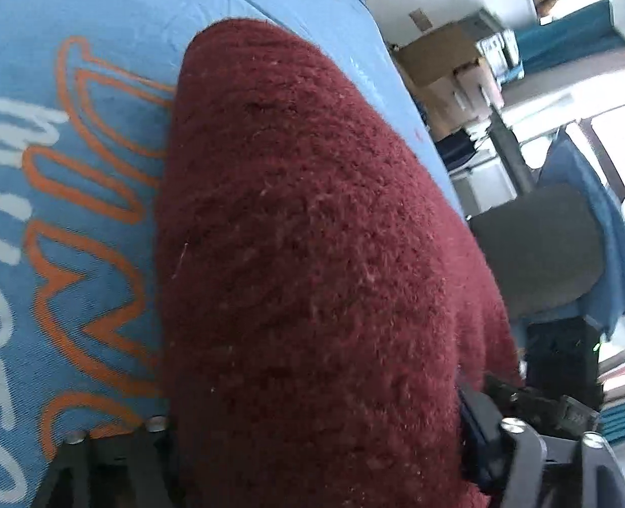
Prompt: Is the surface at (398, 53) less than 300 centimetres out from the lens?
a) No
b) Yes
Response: b

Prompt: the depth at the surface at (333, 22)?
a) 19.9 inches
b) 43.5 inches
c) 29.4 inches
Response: a

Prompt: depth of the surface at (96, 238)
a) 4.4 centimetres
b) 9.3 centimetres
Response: b

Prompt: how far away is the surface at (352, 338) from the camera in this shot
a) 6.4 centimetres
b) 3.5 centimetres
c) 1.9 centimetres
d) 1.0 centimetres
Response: a

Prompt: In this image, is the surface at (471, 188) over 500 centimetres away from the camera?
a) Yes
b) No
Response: b

